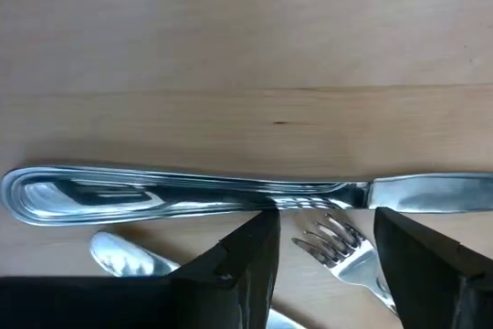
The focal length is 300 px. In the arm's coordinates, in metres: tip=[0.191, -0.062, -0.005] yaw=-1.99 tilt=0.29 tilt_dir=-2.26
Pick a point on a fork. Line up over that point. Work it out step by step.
Fork: pixel (339, 251)
Where the gripper would land: (315, 214)
Error right in the picture ≈ 0.010 m
Error up in the picture ≈ -0.020 m
Picture right, in the arm's axes = (cos(yaw), sin(yaw)) = (cos(-1.99), sin(-1.99)) = (-0.407, -0.913)
Picture up, in the arm's axes = (-sin(yaw), cos(yaw)) = (0.913, -0.407)
Move = error right × picture right + error up × picture up = 0.010 × (-0.407, -0.913) + (-0.020) × (0.913, -0.407) = (-0.022, -0.001) m
Goal = tip + move = (0.191, -0.062) + (-0.022, -0.001) = (0.169, -0.063) m
Distance to move = √((-0.022)² + (-0.001)²) = 0.022 m
Lined up already (within 0.02 m)? 0.022 ≥ 0.02, so no
